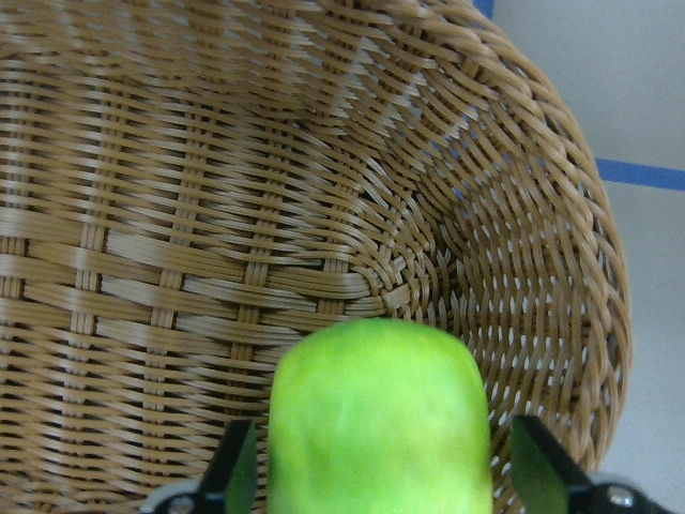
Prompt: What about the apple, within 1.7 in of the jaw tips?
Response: Yes.

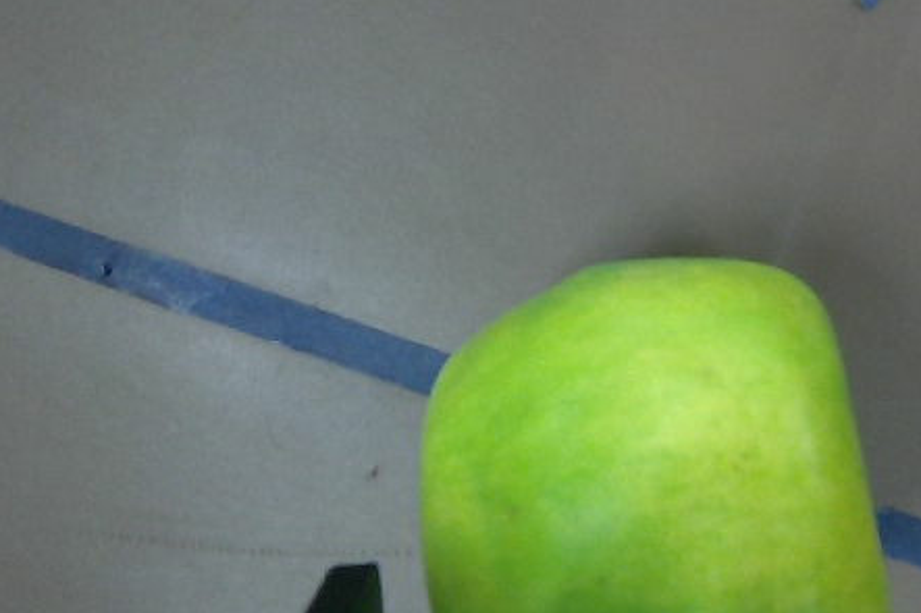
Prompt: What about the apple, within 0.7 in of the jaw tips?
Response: No.

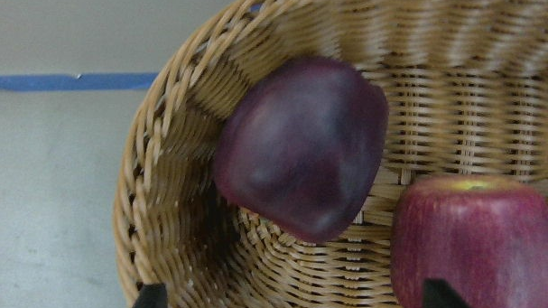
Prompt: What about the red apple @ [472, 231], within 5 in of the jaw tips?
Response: Yes.

